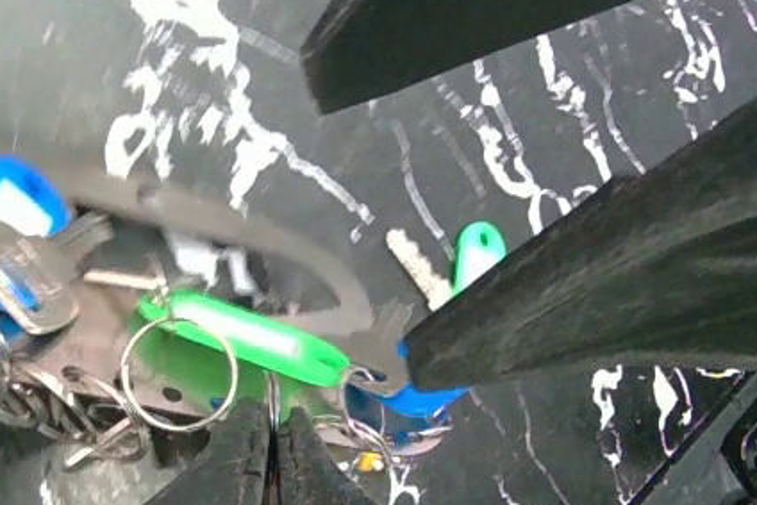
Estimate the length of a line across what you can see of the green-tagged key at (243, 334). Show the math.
Actual size ≈ 4.6 cm
Endpoints: (143, 298), (346, 371)
Size in pixels = sqrt((346 - 143)^2 + (371 - 298)^2) = 216 px
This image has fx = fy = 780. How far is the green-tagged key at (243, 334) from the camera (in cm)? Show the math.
Distance = focal length * actual size / size in pixels = 780 * 4.6 / 216 = 16.6 cm
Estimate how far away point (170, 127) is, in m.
0.221
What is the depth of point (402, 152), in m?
0.267
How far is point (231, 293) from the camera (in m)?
0.227
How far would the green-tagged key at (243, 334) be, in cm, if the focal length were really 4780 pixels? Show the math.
Distance = focal length * actual size / size in pixels = 4780 * 4.6 / 216 = 101.8 cm
